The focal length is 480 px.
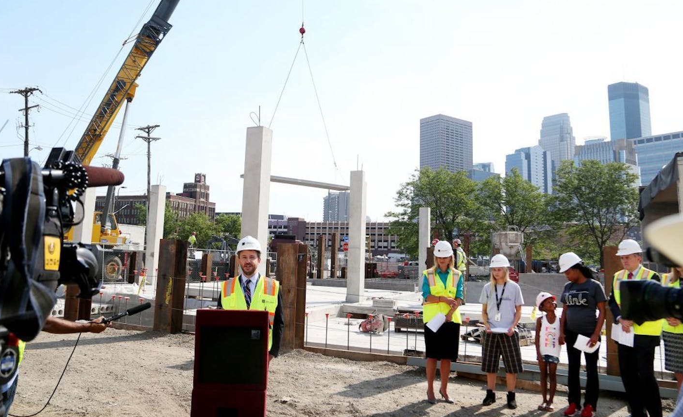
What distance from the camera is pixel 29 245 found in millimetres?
2020

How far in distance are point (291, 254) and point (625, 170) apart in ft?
127

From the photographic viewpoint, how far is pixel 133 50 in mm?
21511

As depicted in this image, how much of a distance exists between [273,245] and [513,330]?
3215 cm

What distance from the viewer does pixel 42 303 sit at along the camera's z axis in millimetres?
2049

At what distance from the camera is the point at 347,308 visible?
15.2 m

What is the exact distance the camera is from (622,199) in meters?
38.2

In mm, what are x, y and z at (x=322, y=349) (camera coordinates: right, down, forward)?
(-328, 2470, 8436)

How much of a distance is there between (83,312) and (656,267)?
16.9m

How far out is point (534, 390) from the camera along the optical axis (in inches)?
249

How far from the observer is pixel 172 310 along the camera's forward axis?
10112 mm

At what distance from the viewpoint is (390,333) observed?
11593 millimetres

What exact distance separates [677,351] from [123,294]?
14.3 meters

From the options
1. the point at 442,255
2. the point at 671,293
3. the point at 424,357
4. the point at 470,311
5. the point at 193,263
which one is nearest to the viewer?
the point at 671,293

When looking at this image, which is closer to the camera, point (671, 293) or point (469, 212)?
point (671, 293)

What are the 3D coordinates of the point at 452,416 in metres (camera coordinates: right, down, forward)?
(1.19, 2.23, 5.17)

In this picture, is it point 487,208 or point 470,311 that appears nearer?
point 470,311

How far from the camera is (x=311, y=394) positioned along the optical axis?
5904mm

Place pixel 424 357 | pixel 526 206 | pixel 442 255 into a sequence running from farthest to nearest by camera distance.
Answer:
pixel 526 206 → pixel 424 357 → pixel 442 255

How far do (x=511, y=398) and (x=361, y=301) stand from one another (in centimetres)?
1150

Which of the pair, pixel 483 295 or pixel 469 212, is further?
pixel 469 212

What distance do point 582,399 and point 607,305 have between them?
127cm

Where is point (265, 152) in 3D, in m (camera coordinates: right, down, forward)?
(-1.77, -1.29, 11.18)
